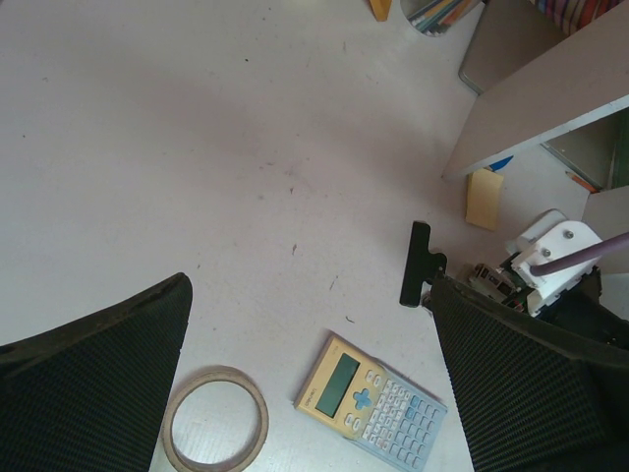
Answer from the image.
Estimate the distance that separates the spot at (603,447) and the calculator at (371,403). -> 13.8 in
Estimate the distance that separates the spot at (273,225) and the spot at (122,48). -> 8.9 in
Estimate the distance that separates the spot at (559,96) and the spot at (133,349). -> 16.6 in
